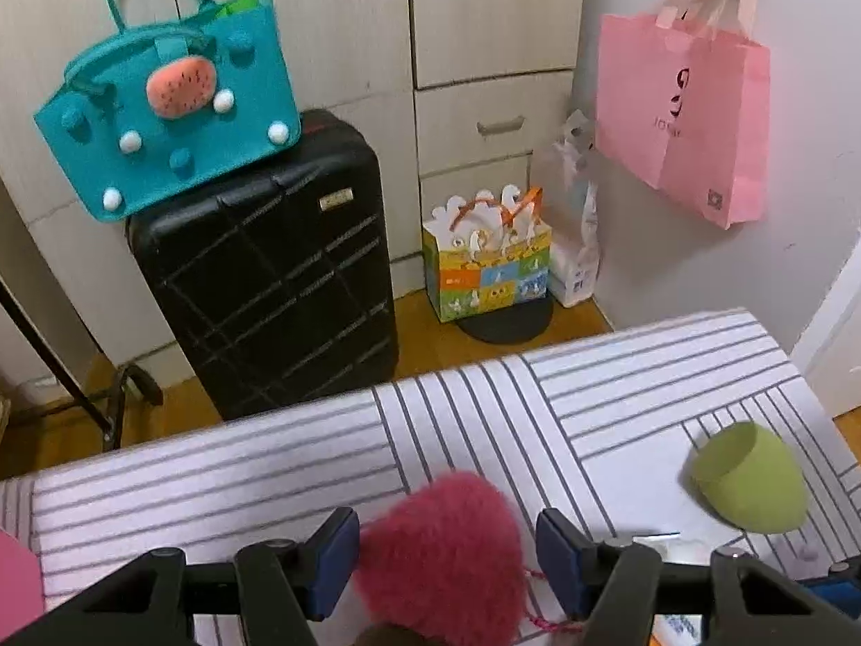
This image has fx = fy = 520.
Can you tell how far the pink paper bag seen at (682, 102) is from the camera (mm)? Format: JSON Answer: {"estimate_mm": 571}
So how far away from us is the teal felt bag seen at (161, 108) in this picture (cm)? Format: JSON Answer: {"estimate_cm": 42.8}
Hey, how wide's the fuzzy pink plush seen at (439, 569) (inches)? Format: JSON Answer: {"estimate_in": 2.0}
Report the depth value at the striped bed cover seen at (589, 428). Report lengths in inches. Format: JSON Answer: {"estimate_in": 8.5}
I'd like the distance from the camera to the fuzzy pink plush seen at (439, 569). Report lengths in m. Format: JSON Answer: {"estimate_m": 0.145}
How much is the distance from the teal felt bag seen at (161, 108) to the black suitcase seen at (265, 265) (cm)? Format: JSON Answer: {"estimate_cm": 25.9}
